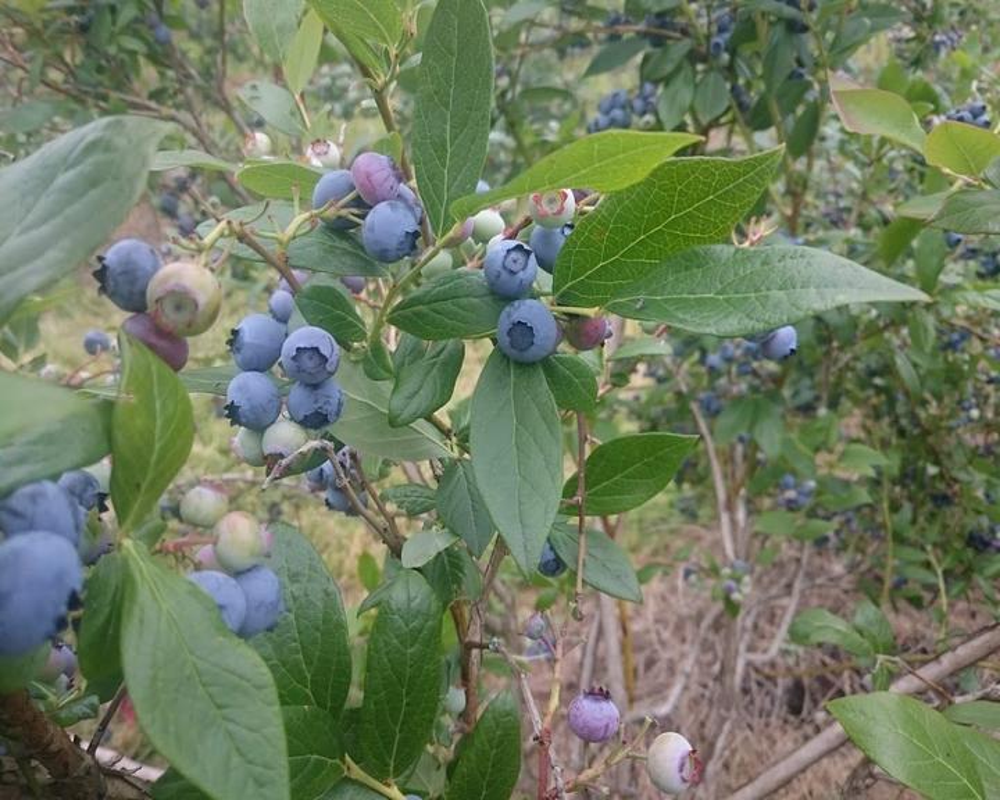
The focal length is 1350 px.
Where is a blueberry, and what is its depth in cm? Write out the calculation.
Pixel: (184, 299)
Opposite edges: (150, 281), (217, 317)
Apparent span = √((217 - 150)² + (317 - 281)²) = 76 px
Actual span ≈ 1.5 cm
Depth = focal length × actual span / apparent span = 1350 × 1.5 / 76 = 26.6 cm
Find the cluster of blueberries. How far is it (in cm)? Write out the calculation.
Pixel: (234, 563)
Opposite edges: (200, 485), (263, 631)
Apparent span = √((263 - 200)² + (631 - 485)²) = 159 px
Actual span ≈ 3.2 cm
Depth = focal length × actual span / apparent span = 1350 × 3.2 / 159 = 27.2 cm
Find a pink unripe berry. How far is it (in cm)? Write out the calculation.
Pixel: (239, 542)
Opposite edges: (238, 511), (240, 571)
Apparent span = √((240 - 238)² + (571 - 511)²) = 60 px
Actual span ≈ 1.2 cm
Depth = focal length × actual span / apparent span = 1350 × 1.2 / 60 = 27.0 cm
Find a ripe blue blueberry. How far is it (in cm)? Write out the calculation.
Pixel: (127, 272)
Opposite edges: (118, 307), (135, 239)
Apparent span = √((135 - 118)² + (307 - 239)²) = 70 px
Actual span ≈ 1.4 cm
Depth = focal length × actual span / apparent span = 1350 × 1.4 / 70 = 27.0 cm
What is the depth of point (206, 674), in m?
0.24
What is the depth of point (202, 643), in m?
0.24
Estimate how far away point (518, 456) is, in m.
0.30
